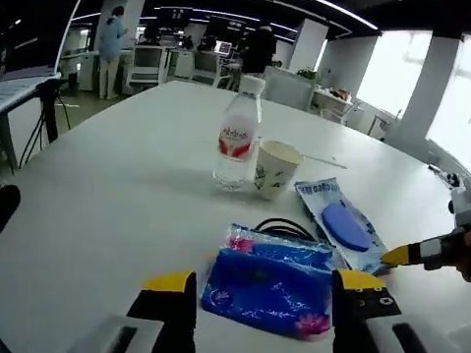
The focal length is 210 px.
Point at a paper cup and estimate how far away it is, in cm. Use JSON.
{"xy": [278, 163], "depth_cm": 29.9}
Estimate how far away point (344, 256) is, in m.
0.27
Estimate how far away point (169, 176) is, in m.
0.32
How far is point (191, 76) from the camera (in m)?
2.57
